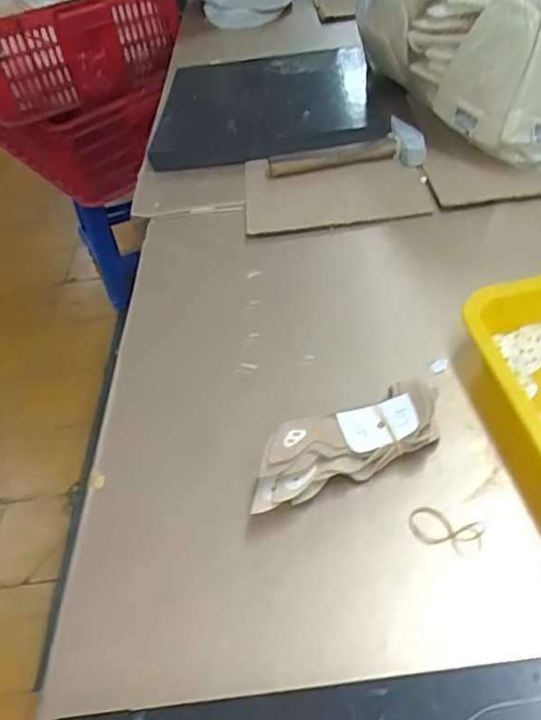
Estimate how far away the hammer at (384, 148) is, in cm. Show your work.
Edge pixels: (268, 161), (426, 150)
Real span across the view ~ 19.5 cm
Span in the image = sqrt((426 - 268)**2 + (161 - 150)**2) = 158 px
Focal length ~ 630 px
Distance from the camera = focal length * real span / span in the image = 630 * 19.5 / 158 = 77.8 cm
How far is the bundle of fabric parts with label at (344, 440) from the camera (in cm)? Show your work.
Edge pixels: (256, 482), (435, 417)
Real span across the view ~ 13.2 cm
Span in the image = sqrt((435 - 256)**2 + (482 - 417)**2) = 190 px
Distance from the camera = focal length * real span / span in the image = 630 * 13.2 / 190 = 43.8 cm
